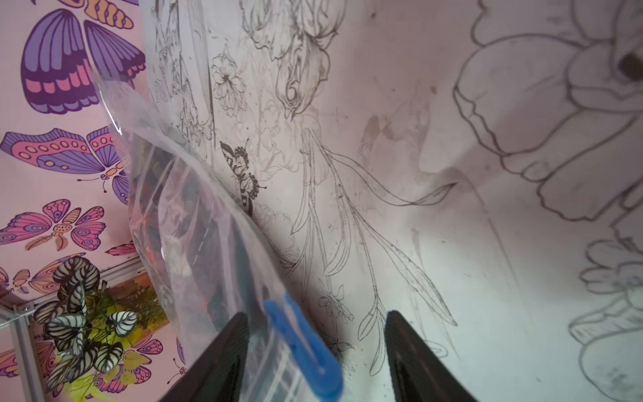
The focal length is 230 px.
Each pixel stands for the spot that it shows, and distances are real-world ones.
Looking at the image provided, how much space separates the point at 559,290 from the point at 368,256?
0.086m

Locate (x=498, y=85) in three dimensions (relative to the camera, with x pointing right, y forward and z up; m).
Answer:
(0.066, 0.081, 0.038)

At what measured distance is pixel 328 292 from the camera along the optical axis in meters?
0.193

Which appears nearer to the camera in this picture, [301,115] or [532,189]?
[532,189]

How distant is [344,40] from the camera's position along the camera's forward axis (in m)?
0.118

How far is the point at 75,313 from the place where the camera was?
456mm

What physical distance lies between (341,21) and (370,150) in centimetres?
6.3

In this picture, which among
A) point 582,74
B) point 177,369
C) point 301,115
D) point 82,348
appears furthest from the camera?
point 177,369

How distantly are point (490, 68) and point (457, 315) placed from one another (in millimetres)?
107

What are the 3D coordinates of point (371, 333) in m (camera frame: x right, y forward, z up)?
(0.041, 0.169, -0.094)

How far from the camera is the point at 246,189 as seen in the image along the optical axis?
245mm

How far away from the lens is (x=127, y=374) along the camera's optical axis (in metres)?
0.704

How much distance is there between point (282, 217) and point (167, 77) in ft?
0.876

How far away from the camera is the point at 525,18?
0.072 m

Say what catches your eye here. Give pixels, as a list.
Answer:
- small blue zip slider clip [306, 347]

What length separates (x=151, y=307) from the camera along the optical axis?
58.6cm

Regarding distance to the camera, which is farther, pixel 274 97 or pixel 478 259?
pixel 274 97

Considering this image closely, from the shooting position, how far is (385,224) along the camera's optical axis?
0.133 meters
